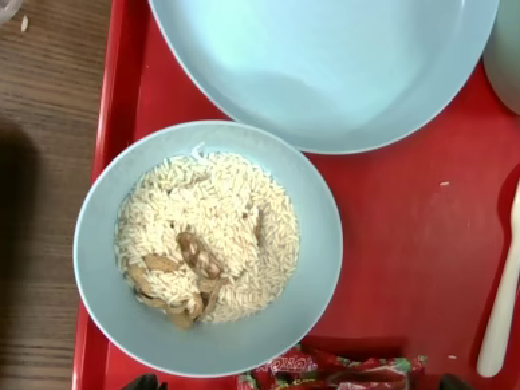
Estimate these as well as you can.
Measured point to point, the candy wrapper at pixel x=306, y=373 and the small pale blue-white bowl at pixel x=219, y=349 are 6.8 cm apart.
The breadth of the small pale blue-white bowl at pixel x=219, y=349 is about 11.9 cm.
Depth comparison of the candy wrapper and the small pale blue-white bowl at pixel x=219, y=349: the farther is the candy wrapper.
